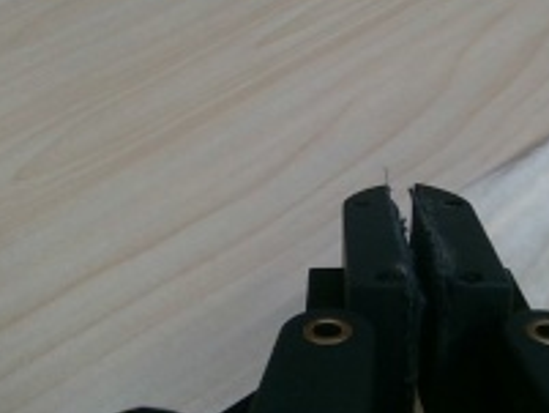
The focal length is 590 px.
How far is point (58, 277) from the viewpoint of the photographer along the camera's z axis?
187mm

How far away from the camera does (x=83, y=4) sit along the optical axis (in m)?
0.26

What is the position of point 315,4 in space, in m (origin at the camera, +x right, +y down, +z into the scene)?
(0.018, -0.085, 0.248)

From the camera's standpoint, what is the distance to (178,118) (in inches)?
8.61

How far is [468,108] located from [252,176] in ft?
0.27

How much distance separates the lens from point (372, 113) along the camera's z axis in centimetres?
21.0

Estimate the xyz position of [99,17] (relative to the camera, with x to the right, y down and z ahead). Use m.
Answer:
(-0.071, -0.079, 0.256)

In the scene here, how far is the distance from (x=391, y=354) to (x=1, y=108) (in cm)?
19.9

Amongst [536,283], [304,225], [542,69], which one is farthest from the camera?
[542,69]

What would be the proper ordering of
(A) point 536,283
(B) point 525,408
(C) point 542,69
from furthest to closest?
(C) point 542,69 > (A) point 536,283 > (B) point 525,408

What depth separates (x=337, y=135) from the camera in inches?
8.11

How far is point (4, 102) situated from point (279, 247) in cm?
12.4

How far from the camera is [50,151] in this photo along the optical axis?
21.7 cm

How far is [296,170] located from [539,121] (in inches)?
3.44

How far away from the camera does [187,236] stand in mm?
190

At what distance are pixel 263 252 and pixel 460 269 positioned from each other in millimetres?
108

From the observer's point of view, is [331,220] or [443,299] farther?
[331,220]

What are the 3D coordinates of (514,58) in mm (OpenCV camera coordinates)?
(93, -57, 218)

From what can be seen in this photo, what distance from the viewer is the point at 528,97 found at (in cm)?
20.6

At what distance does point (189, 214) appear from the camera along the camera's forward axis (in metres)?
0.20

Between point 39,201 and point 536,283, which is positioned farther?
point 39,201

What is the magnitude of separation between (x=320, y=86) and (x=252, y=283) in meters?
0.08

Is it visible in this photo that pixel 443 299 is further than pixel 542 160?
No
